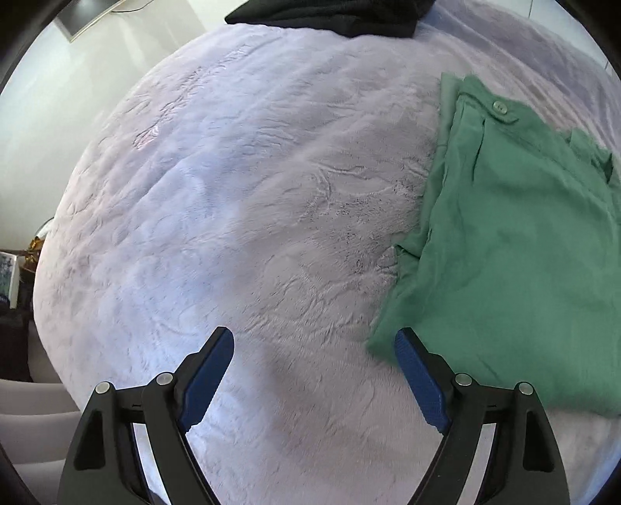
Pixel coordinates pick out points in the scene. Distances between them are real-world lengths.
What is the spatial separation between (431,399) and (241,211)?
0.17m

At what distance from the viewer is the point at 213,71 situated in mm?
249

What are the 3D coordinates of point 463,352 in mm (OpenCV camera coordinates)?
(98, 57, 126)

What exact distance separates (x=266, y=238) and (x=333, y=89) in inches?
6.73

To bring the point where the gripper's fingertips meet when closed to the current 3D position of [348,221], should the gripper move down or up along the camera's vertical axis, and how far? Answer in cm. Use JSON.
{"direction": "up", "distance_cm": 6.3}

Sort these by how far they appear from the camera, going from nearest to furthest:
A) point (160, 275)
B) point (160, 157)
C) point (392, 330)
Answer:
point (392, 330)
point (160, 275)
point (160, 157)

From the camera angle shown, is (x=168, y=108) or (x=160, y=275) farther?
(x=168, y=108)

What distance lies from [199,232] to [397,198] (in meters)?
0.15

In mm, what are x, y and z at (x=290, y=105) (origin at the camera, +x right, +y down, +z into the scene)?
(-19, -153, 199)

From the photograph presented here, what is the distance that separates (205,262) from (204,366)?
0.10 m

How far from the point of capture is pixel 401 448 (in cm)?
12.1

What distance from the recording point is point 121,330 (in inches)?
6.31

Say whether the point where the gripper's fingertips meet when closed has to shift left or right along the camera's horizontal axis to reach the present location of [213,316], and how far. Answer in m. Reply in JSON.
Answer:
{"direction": "left", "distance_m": 0.068}

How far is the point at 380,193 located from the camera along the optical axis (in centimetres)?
16.1

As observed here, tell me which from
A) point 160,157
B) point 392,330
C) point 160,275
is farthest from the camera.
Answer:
point 160,157

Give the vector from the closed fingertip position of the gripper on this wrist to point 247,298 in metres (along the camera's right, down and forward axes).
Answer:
(-0.042, -0.011, 0.027)

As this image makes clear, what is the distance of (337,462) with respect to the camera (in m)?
0.12

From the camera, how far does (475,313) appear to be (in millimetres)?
131

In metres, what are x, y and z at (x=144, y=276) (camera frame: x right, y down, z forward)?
(-0.141, 0.011, 0.170)

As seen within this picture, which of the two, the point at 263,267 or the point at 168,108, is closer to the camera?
the point at 263,267

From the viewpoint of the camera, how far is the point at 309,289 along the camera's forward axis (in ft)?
0.50

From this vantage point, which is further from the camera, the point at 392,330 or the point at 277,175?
the point at 277,175

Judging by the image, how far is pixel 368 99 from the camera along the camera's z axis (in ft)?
0.62

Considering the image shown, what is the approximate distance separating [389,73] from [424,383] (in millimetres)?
289

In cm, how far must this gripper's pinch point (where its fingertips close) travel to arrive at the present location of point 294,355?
2.9

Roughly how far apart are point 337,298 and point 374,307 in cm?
2.4

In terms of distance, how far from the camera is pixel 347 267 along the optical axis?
0.502 ft
